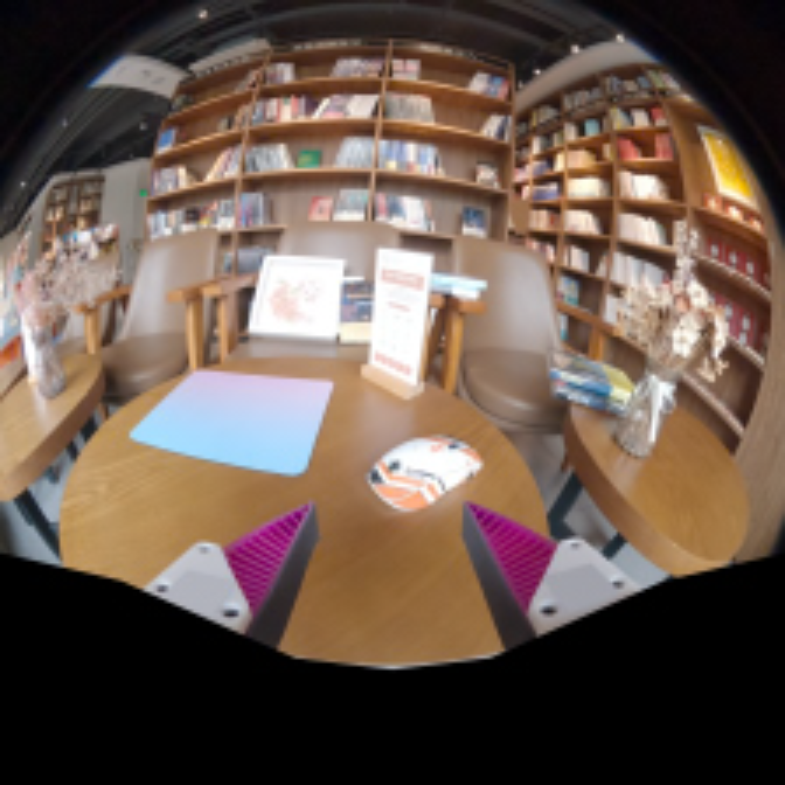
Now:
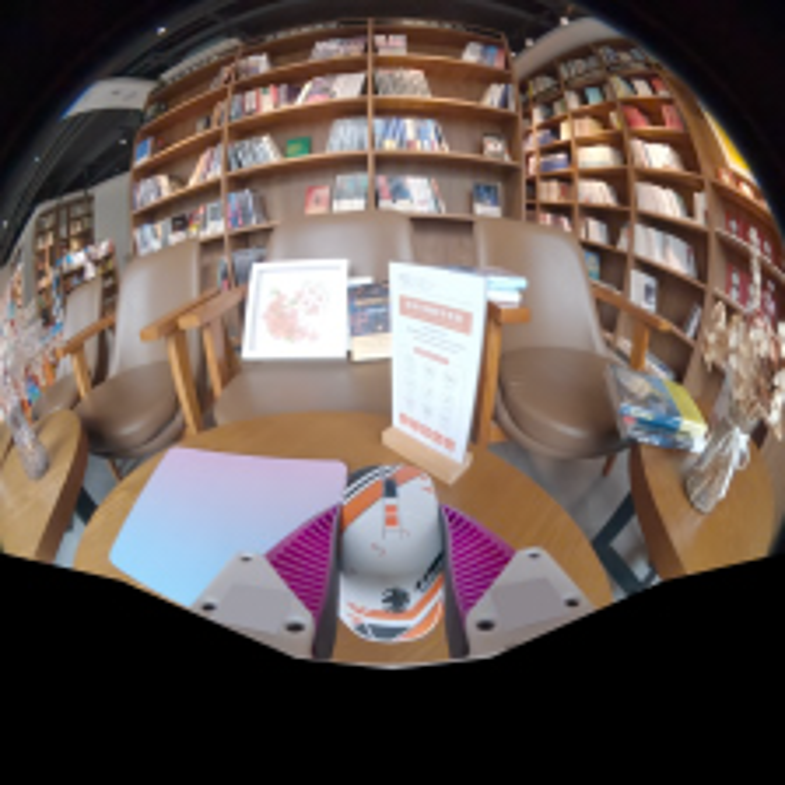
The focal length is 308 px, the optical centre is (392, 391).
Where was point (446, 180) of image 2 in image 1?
[439, 202]
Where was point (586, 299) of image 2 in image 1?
[549, 310]
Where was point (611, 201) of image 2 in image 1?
[594, 230]
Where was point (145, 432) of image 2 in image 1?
[156, 380]
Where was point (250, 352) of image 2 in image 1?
[256, 327]
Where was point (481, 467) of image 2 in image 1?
[431, 393]
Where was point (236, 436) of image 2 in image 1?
[250, 366]
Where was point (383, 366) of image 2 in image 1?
[364, 348]
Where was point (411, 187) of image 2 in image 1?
[406, 206]
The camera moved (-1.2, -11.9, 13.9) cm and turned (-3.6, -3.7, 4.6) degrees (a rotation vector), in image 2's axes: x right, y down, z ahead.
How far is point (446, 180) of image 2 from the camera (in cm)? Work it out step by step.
Match in image 1: (439, 202)
Lens distortion: too large to triangulate
Depth by eye ≈ 155.6 cm
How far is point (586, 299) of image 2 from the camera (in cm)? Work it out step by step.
Match in image 1: (549, 310)
Lens distortion: too large to triangulate
Depth by eye ≈ 86.7 cm
